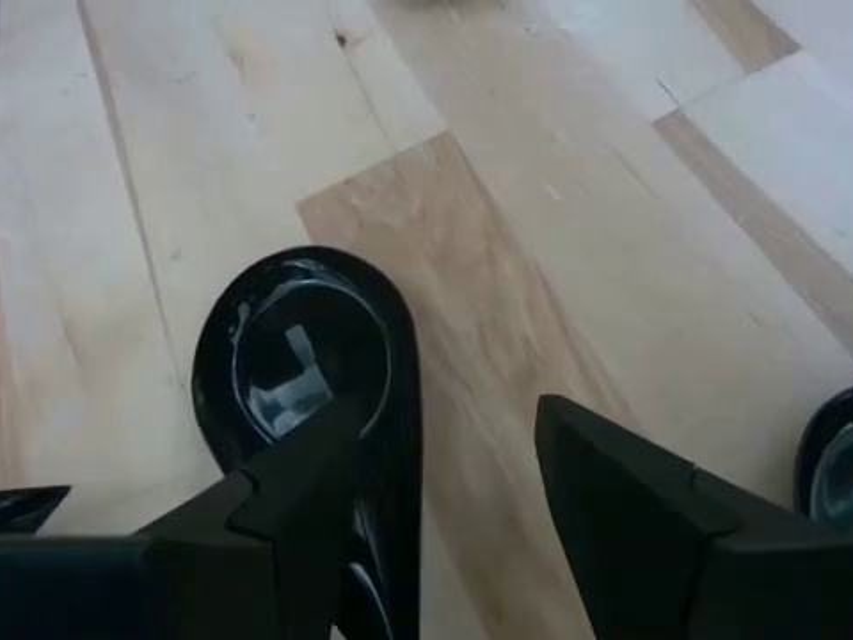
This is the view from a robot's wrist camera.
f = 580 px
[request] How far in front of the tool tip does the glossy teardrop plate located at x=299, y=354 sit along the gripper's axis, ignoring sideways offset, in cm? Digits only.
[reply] 2.4
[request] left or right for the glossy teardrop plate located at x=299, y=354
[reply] left
